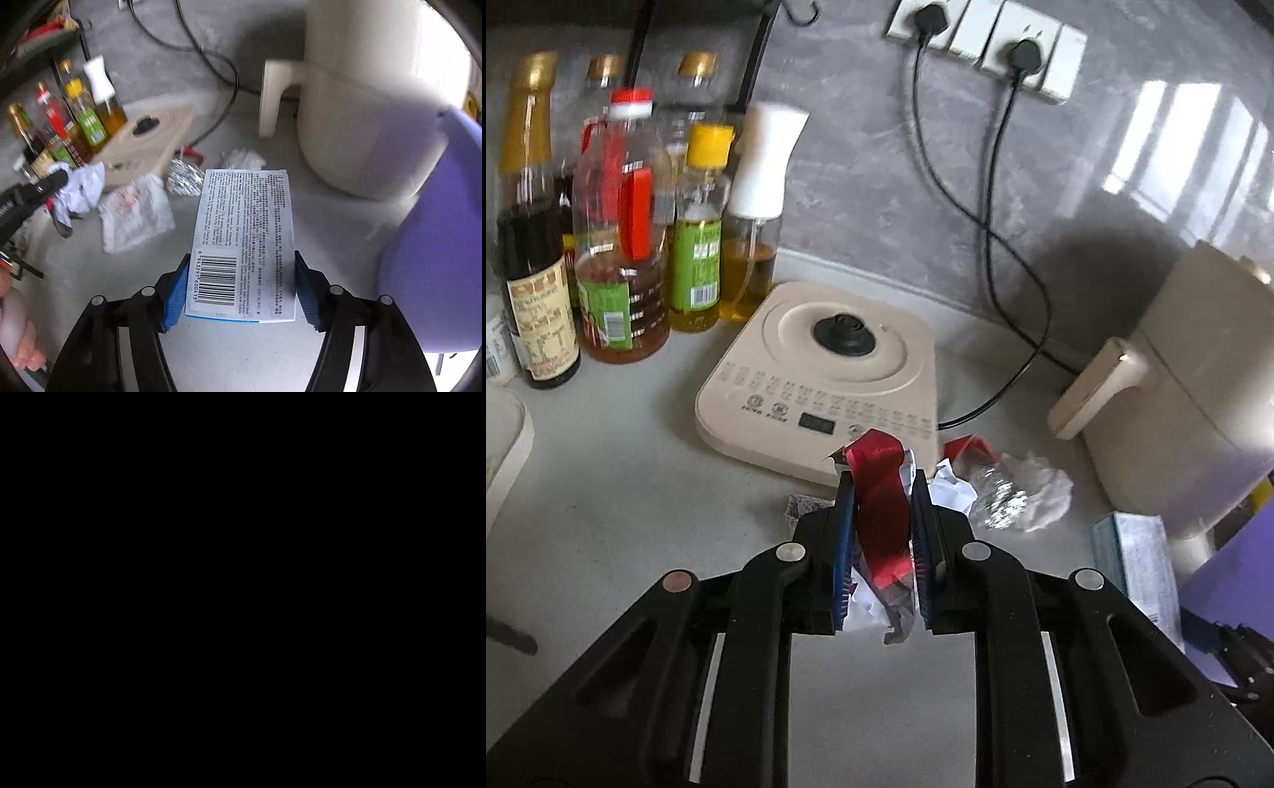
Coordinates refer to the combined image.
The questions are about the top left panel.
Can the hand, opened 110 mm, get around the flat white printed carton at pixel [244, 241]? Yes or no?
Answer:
Yes
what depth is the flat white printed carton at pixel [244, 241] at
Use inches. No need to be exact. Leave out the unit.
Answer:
4
